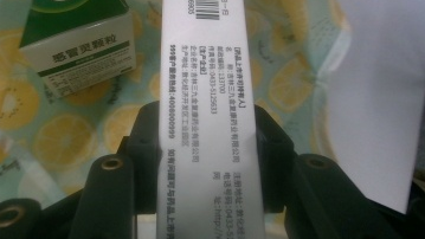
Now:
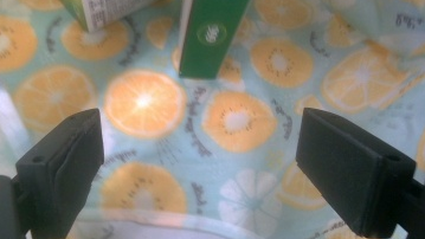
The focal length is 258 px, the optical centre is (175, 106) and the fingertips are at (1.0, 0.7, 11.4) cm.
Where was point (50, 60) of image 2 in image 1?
[52, 110]
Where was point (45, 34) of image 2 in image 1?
[42, 88]
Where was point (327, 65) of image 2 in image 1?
[271, 71]
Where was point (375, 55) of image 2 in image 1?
[302, 66]
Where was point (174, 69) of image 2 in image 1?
[152, 96]
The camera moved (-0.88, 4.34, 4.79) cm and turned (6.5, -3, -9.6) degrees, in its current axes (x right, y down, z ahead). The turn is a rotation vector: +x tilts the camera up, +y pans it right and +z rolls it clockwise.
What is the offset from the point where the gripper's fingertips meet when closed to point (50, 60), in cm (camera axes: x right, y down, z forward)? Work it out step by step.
In image 1: (52, 110)
Lens distortion: small
With the camera's turn undone = (52, 110) rotated by (-6.5, 3, 9.6) degrees = (66, 120)
Parallax in y = 120 - 60 = 60 px
Pixels from centre = 120 - 106 = 14 px
Depth = (focal length * move down - pixels from centre * move ahead) / parallax = (258 * 4.34 - 14 * 4.79) / 60 = (1119.72 - 67.06) / 60 = 1052.66 / 60 = 17.5 cm
Right of the camera = (x - centre x) * depth / focal length = (50 - 175) * 17.5 / 258 = -8.5 cm
Down from the camera = (y - centre y) * depth / focal length = (60 - 106) * 17.5 / 258 = -3.1 cm
From the fingertips = (right, down, depth) - fingertips = (-8.5, -3.1, 17.5) - (1.0, 0.7, 11.4) = (-9.5, -3.8, 6.1) cm
Would closing now pinch that exact spot? no
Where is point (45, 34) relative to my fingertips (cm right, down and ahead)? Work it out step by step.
In image 1: (42, 88)
Lens distortion: small
With the camera's turn undone = (42, 88) rotated by (-6.5, 3, 9.6) degrees = (62, 97)
Parallax in y = 97 - 34 = 63 px
Pixels from centre = 97 - 106 = -9 px
Depth = (focal length * move down - pixels from centre * move ahead) / parallax = (258 * 4.34 - (-9) * 4.79) / 63 = (1119.72 - (-43.11)) / 63 = 1162.83 / 63 = 18.5 cm
Right of the camera = (x - centre x) * depth / focal length = (45 - 175) * 18.5 / 258 = -9.3 cm
Down from the camera = (y - centre y) * depth / focal length = (34 - 106) * 18.5 / 258 = -5.2 cm
From the fingertips = (right, down, depth) - fingertips = (-9.3, -5.2, 18.5) - (1.0, 0.7, 11.4) = (-10.3, -5.9, 7.1) cm
Would closing now pinch that exact spot? no
